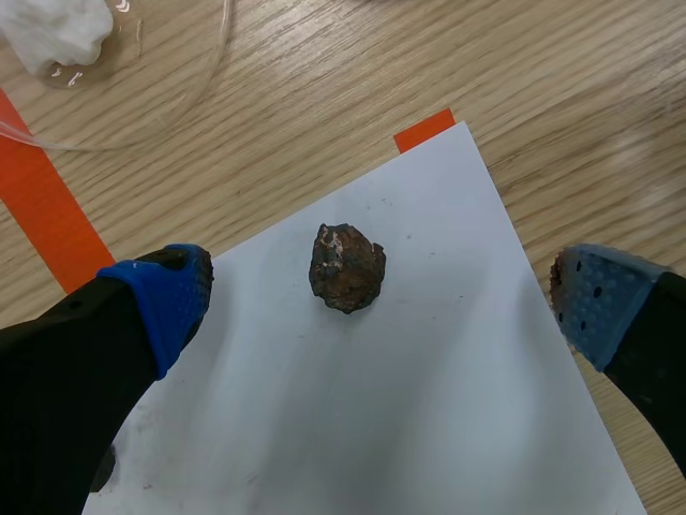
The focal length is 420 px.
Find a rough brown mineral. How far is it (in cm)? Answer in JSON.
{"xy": [347, 269], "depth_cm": 11.6}
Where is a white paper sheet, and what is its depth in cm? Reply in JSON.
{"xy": [428, 408], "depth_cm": 14.6}
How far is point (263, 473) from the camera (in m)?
0.15
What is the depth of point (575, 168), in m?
0.13
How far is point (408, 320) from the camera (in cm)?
14.0
